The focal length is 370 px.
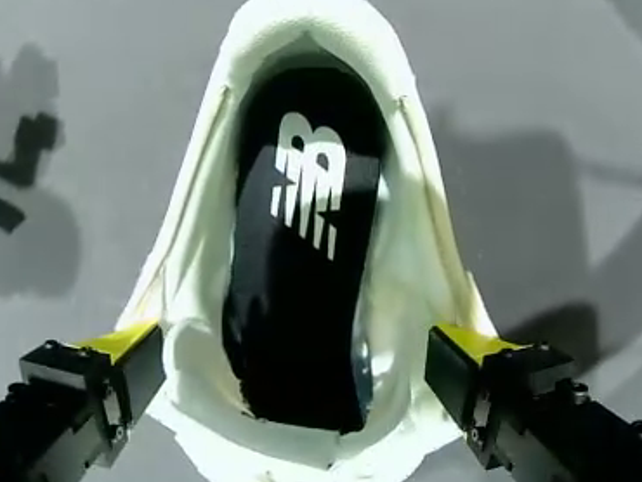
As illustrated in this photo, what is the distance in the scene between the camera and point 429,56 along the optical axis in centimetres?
18.8

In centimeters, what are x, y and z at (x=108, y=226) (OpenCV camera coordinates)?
(-12.9, -0.6, 19.8)

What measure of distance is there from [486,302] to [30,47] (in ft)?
1.205

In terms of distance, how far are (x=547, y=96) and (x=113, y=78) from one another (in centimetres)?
27.8

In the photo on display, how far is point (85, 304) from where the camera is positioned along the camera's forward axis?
20.3cm

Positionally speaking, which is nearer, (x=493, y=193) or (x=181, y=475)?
(x=493, y=193)

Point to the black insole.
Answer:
(299, 252)

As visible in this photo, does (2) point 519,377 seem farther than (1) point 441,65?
No

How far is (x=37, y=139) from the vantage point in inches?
7.52

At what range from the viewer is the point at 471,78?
189mm

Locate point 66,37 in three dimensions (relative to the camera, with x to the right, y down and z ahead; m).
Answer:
(-0.181, -0.138, 0.183)

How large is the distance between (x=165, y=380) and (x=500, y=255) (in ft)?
0.610

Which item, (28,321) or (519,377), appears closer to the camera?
(519,377)

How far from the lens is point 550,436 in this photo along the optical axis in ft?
0.172

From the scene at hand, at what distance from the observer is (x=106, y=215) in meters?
0.197

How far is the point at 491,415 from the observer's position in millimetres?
71

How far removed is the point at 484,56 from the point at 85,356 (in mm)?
239

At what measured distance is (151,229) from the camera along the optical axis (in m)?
0.198
